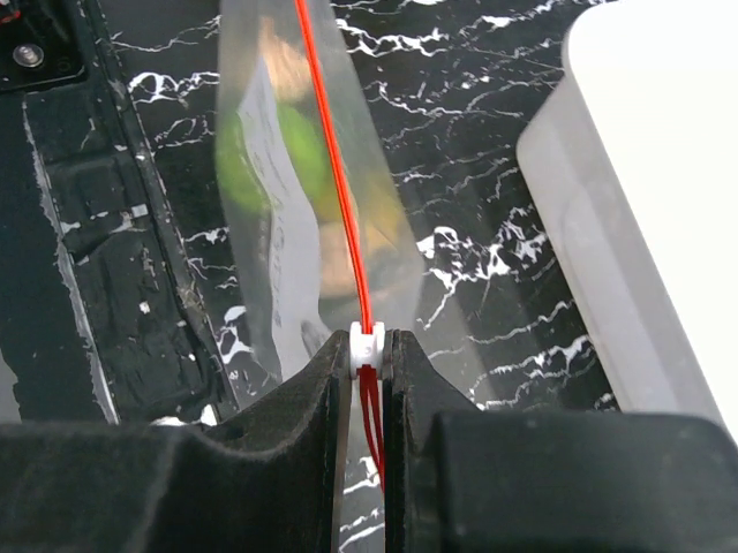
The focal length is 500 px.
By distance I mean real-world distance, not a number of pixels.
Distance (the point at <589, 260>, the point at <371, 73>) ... 250 mm
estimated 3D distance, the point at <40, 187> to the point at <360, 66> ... 274 mm
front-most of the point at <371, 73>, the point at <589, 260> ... The point at <589, 260>
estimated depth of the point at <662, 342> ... 319 mm
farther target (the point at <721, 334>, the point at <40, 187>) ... The point at <721, 334>
